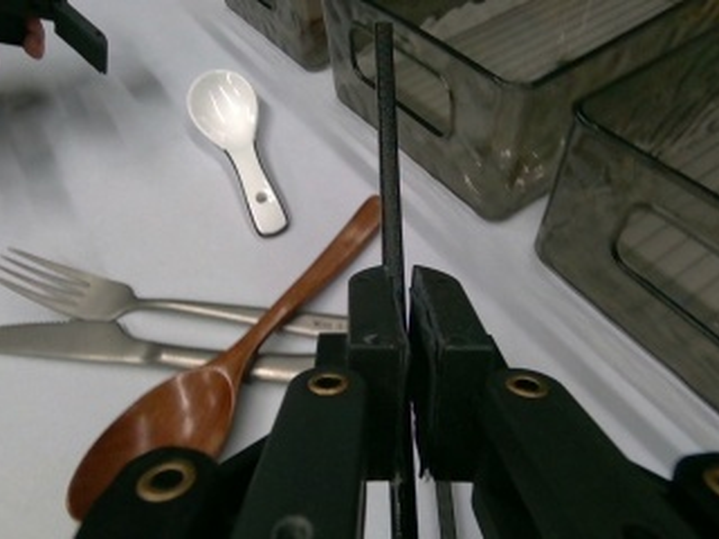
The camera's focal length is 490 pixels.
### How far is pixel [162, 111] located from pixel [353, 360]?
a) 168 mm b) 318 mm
b)

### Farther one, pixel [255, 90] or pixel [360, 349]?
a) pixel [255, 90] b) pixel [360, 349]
a)

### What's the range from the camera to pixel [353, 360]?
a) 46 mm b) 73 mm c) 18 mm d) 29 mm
b)

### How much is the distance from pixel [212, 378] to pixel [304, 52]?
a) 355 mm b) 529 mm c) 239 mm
c)

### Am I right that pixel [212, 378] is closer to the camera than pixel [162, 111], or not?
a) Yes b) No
a)

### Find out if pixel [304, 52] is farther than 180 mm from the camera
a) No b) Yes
b)

